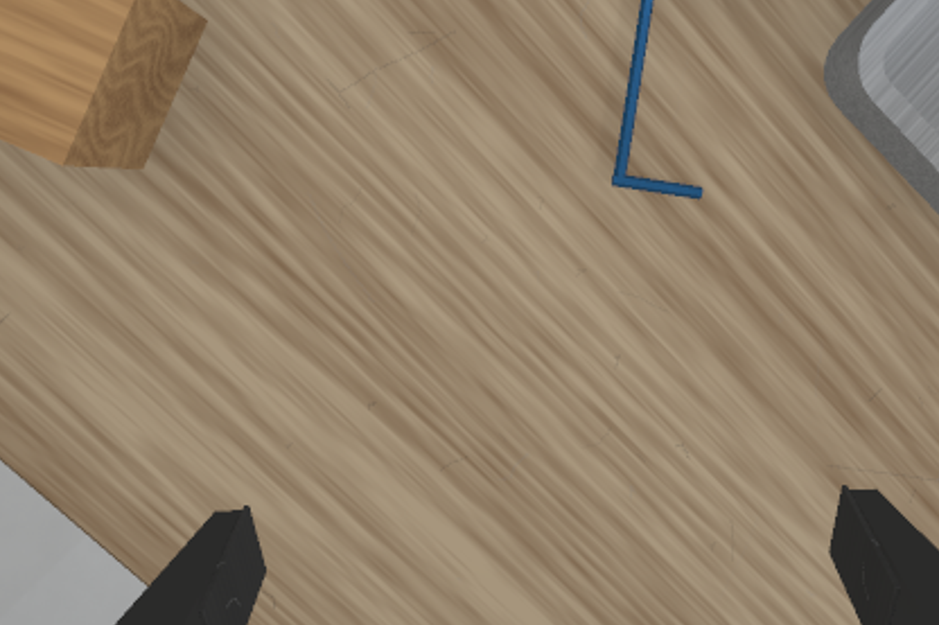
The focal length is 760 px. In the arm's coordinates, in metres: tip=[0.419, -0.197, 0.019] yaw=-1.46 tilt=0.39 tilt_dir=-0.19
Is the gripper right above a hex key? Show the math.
Hex key: pixel (635, 86)
Spot straight below the gripper: (500, 377)
Offset right in the image ≈ 0.043 m
Offset up in the image ≈ 0.085 m
Image right, in the arm's axes = (cos(yaw), sin(yaw)) = (cos(-1.46), sin(-1.46)) = (0.111, -0.994)
Image up, in the arm's axes = (-sin(yaw), cos(yaw)) = (0.994, 0.111)
Move = offset right × image right + offset up × image up = 0.043 × (0.111, -0.994) + 0.085 × (0.994, 0.111) = (0.089, -0.033) m
Goal = tip + move = (0.419, -0.197) + (0.089, -0.033) = (0.508, -0.230) m
Distance to move = √(0.089² + (-0.033)²) = 0.095 m
Lined up (within 0.02 m)? 0.095 ≥ 0.02, so no
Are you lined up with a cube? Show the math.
Cube: pixel (28, 37)
Spot straight below the gripper: (500, 377)
Offset right in the image ≈ -0.100 m
Offset up in the image ≈ 0.094 m
Image right, in the arm's axes = (cos(yaw), sin(yaw)) = (cos(-1.46), sin(-1.46)) = (0.111, -0.994)
Image up, in the arm's axes = (-sin(yaw), cos(yaw)) = (0.994, 0.111)
Move = offset right × image right + offset up × image up = -0.100 × (0.111, -0.994) + 0.094 × (0.994, 0.111) = (0.082, 0.110) m
Goal = tip + move = (0.419, -0.197) + (0.082, 0.110) = (0.501, -0.087) m
Distance to move = √(0.082² + 0.110²) = 0.137 m
Lined up (within 0.02 m)? 0.137 ≥ 0.02, so no
